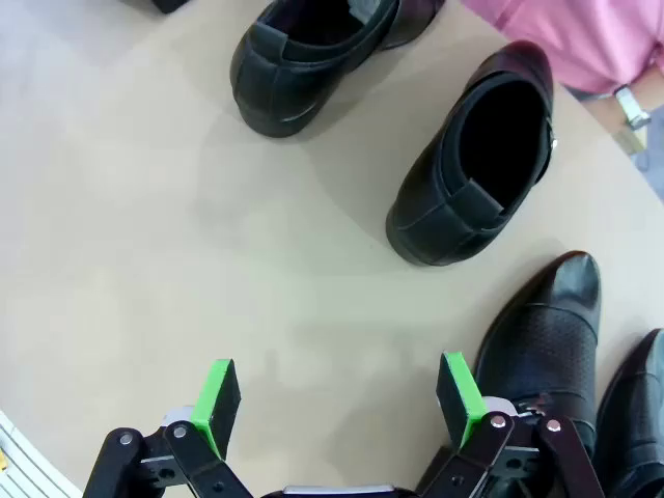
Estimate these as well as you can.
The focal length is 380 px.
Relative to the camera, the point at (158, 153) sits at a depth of 26.1 centimeters.
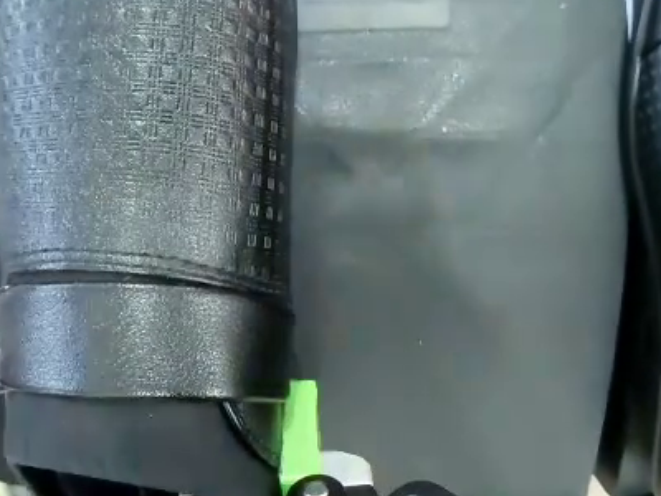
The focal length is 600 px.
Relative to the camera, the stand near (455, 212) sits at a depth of 22.7 centimeters.
